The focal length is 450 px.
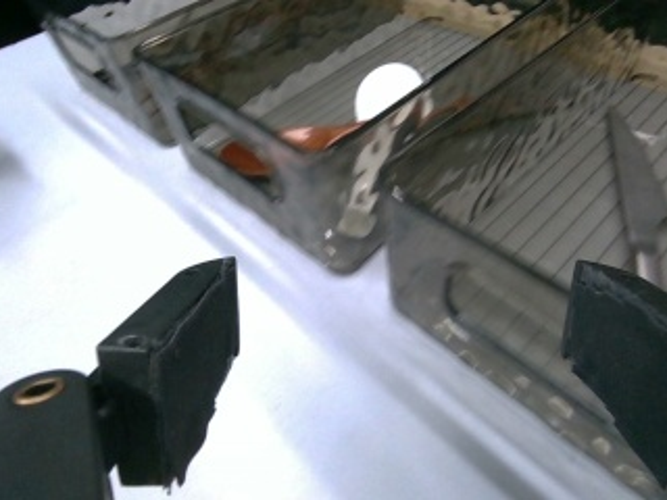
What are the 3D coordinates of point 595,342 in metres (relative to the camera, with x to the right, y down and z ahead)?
(0.051, 0.018, 0.085)

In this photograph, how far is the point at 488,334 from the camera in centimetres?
15.6

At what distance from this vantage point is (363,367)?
0.627ft

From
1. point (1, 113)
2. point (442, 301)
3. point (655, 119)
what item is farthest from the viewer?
point (1, 113)

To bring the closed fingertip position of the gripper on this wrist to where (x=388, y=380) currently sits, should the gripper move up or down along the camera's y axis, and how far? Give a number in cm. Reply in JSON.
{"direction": "down", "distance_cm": 4.7}

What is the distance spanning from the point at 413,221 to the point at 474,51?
0.334ft

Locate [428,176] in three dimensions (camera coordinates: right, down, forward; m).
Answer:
(0.037, -0.029, 0.174)

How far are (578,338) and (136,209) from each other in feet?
0.847

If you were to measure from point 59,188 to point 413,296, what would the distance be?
0.255 m

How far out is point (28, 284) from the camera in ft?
0.834

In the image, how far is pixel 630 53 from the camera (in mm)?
273

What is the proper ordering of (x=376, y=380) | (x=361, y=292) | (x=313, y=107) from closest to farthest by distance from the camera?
(x=376, y=380)
(x=361, y=292)
(x=313, y=107)

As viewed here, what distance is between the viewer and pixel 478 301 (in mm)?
152

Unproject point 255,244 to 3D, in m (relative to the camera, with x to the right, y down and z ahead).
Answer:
(-0.042, -0.003, 0.246)

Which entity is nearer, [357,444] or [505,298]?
[505,298]

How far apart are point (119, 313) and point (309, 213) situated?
111 millimetres

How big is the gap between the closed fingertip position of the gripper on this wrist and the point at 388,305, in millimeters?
100

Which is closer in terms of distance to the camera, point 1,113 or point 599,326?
point 599,326

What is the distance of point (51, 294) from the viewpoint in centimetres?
24.6

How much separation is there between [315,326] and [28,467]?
161 mm

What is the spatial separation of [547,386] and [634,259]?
9.8 cm

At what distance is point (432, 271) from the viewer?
159 mm

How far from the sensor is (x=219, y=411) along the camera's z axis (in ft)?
0.619

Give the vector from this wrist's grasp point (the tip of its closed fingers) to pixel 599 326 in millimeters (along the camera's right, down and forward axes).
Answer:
(36, 8, -28)

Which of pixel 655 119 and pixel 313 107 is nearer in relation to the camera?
pixel 655 119

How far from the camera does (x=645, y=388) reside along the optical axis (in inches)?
2.80

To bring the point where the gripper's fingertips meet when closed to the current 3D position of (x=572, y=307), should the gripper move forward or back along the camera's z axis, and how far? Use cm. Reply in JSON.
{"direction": "back", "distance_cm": 1.9}
